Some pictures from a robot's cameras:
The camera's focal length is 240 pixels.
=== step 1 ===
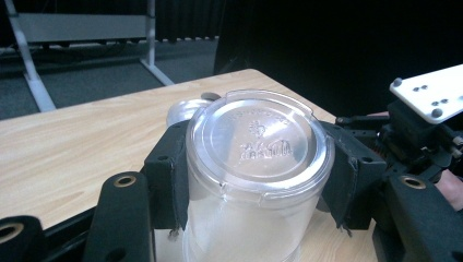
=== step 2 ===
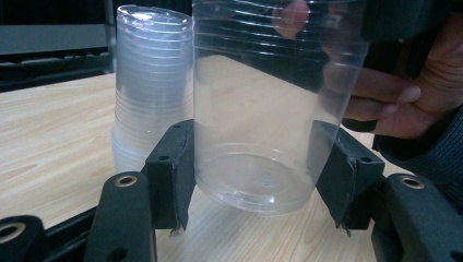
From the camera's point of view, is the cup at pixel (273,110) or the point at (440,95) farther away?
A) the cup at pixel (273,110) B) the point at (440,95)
B) the point at (440,95)
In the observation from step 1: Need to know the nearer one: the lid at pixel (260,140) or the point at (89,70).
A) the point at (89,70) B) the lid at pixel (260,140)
B) the lid at pixel (260,140)
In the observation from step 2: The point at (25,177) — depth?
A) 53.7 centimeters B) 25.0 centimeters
B) 25.0 centimeters
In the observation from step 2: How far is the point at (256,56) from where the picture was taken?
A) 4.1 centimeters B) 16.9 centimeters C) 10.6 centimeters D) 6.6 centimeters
D) 6.6 centimeters
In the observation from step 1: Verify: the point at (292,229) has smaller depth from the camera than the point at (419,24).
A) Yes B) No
A) Yes
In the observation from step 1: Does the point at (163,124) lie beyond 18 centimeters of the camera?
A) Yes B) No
A) Yes
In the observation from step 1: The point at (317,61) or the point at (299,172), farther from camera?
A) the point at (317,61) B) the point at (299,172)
A) the point at (317,61)
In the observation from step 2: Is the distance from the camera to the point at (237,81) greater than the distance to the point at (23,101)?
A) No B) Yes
A) No
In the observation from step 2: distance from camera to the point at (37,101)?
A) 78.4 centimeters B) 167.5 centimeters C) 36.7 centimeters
C) 36.7 centimeters
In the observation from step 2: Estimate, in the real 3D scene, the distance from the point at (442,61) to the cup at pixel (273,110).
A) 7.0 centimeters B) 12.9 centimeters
B) 12.9 centimeters
